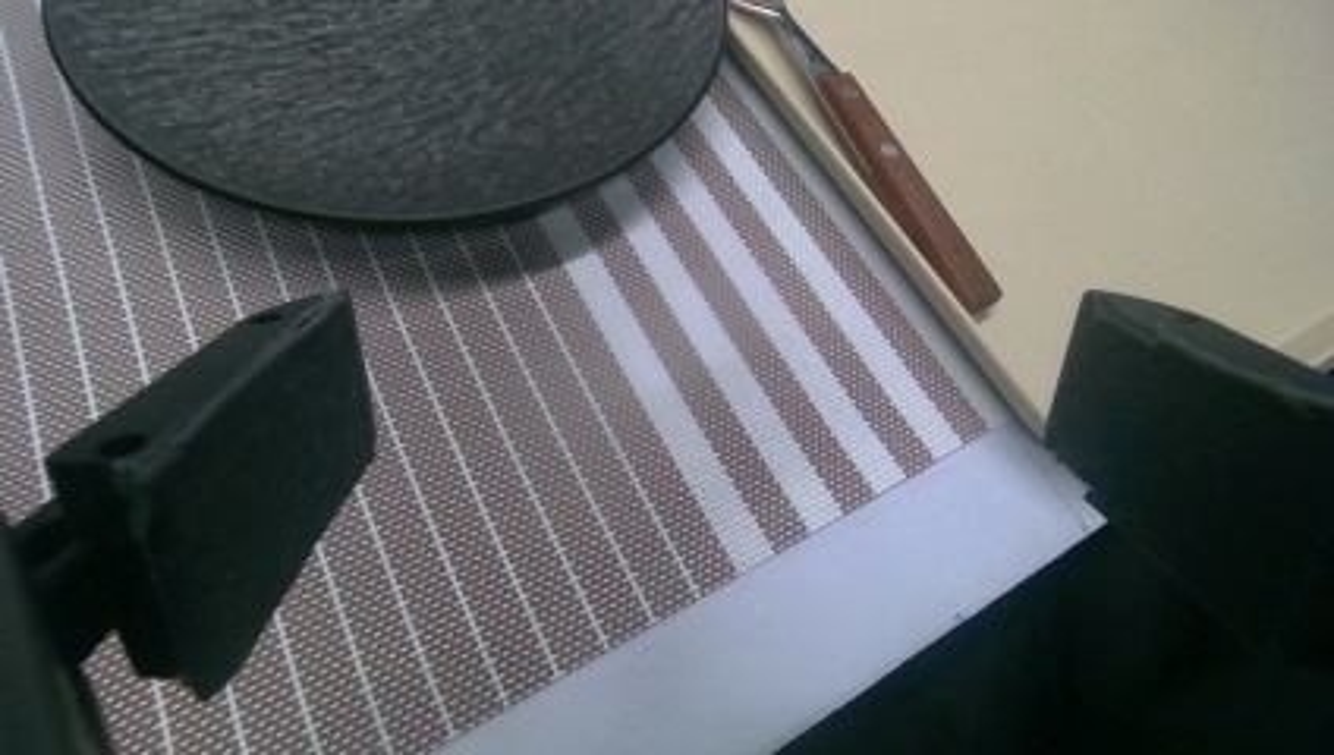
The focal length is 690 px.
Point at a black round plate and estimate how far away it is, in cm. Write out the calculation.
Position in the image: (372, 111)
Endpoints: (92, 111), (690, 111)
Size in pixels = 690 - 92 = 598 px
Real size ~ 16.4 cm
Distance = focal length * real size / size in pixels = 690 * 16.4 / 598 = 18.9 cm
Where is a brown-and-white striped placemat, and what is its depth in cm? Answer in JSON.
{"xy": [668, 369], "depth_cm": 19.6}
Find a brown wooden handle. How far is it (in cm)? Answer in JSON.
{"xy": [904, 196], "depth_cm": 22.3}
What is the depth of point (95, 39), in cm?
19.4
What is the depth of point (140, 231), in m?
0.191
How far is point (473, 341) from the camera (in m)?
0.191
